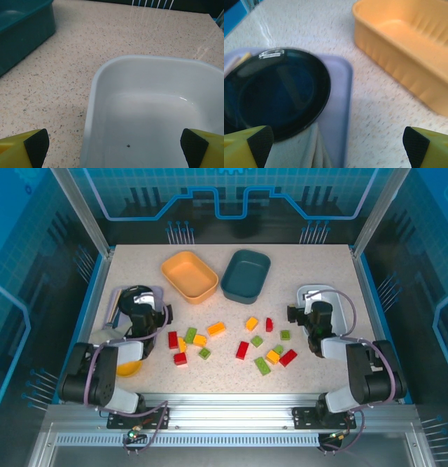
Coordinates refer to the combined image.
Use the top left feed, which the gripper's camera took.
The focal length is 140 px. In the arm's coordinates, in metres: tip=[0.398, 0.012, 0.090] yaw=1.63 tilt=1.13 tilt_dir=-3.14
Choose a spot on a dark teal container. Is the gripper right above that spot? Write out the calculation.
Dark teal container: pixel (21, 31)
Spot straight below the gripper: (107, 158)
Gap right in the picture ≈ -0.135 m
Gap up in the picture ≈ 0.159 m
Picture right, in the arm's axes = (cos(yaw), sin(yaw)) = (cos(1.63), sin(1.63)) = (-0.059, 0.998)
Picture up, in the arm's axes = (-sin(yaw), cos(yaw)) = (-0.998, -0.059)
Move = gap right × picture right + gap up × picture up = -0.135 × (-0.059, 0.998) + 0.159 × (-0.998, -0.059) = (-0.151, -0.144) m
Target = tip + move = (0.398, 0.012) + (-0.151, -0.144) = (0.247, -0.132) m
Length of the move = √((-0.151)² + (-0.144)²) = 0.209 m
Lined up (within 0.02 m)? 0.209 ≥ 0.02, so no
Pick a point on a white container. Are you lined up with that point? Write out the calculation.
White container: pixel (154, 116)
Spot straight below the gripper: (107, 158)
Gap right in the picture ≈ 0.063 m
Gap up in the picture ≈ 0.053 m
Picture right, in the arm's axes = (cos(yaw), sin(yaw)) = (cos(1.63), sin(1.63)) = (-0.059, 0.998)
Picture up, in the arm's axes = (-sin(yaw), cos(yaw)) = (-0.998, -0.059)
Move = gap right × picture right + gap up × picture up = 0.063 × (-0.059, 0.998) + 0.053 × (-0.998, -0.059) = (-0.057, 0.060) m
Target = tip + move = (0.398, 0.012) + (-0.057, 0.060) = (0.341, 0.072) m
Length of the move = √((-0.057)² + 0.060²) = 0.083 m
Lined up (within 0.02 m)? 0.083 ≥ 0.02, so no
